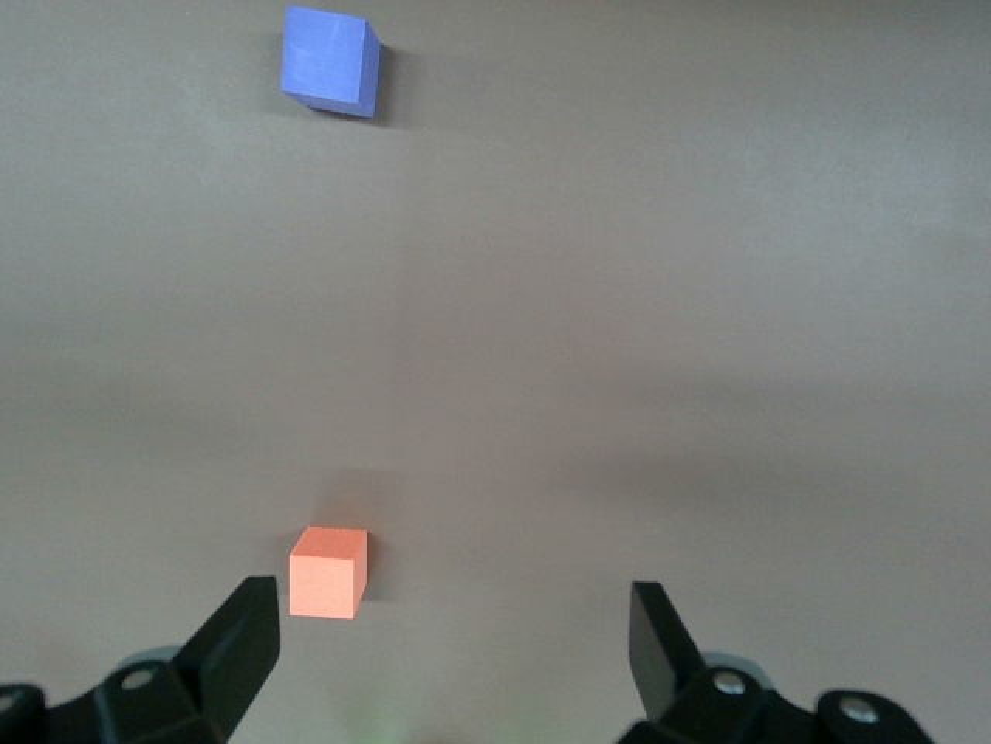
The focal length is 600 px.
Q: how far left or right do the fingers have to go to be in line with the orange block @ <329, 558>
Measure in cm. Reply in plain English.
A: 14.2 centimeters to the left, more or less.
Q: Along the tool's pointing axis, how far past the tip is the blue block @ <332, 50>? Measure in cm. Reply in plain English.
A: Looks like 31.9 centimeters.
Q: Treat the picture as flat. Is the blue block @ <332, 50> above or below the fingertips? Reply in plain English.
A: In the picture, the blue block @ <332, 50> is above the fingertips.
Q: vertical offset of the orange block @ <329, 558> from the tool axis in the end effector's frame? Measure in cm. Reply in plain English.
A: Go 15.2 centimeters down.
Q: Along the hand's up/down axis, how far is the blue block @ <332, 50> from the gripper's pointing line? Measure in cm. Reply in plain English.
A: 26.9 centimeters up relative to the gripper axis.
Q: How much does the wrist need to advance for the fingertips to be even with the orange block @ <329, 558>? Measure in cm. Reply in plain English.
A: 36.9 centimeters or so.
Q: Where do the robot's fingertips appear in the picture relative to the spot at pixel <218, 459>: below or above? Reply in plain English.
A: The robot's fingertips appear below the spot at pixel <218, 459> in the picture.
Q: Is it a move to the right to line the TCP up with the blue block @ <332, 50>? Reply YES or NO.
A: NO
